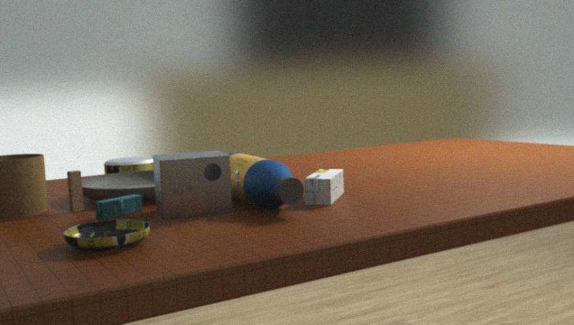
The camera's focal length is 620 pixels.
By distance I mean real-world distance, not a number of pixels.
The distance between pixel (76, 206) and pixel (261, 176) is 237mm.
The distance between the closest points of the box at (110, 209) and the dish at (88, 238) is 82mm.
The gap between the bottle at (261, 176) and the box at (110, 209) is 105mm.
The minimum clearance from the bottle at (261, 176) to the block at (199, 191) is 11mm.
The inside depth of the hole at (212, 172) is 32mm.
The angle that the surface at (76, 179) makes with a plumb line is 0 deg.
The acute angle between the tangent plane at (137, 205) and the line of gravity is 0 deg.
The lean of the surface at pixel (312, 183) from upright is 0 deg.
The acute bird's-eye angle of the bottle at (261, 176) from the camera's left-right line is 64 deg.
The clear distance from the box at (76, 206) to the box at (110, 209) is 55mm.
